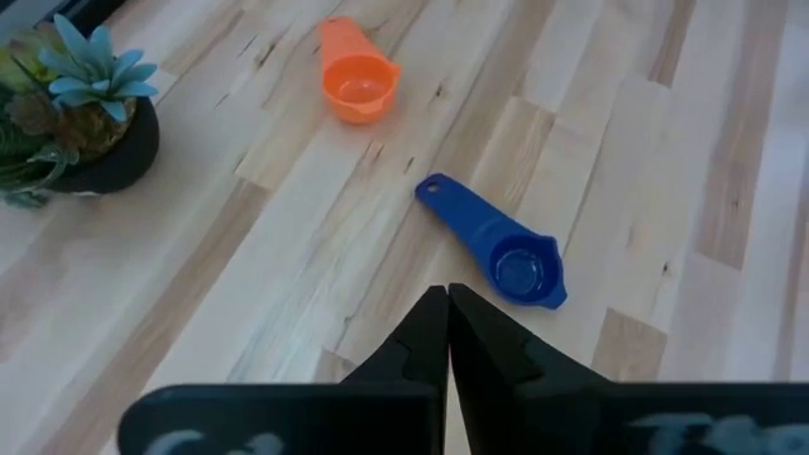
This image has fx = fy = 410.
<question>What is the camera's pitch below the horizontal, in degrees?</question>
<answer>About 68°.</answer>
